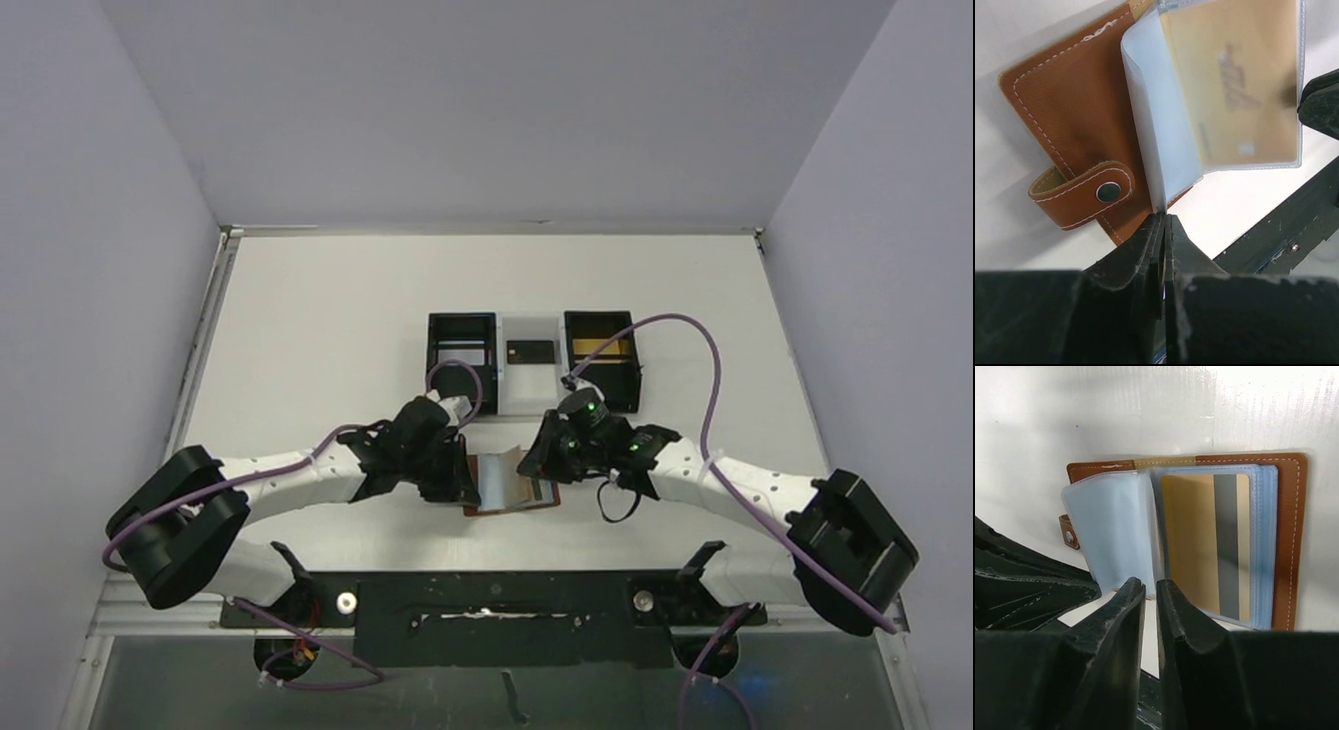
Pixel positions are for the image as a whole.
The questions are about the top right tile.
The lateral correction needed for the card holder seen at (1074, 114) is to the left.
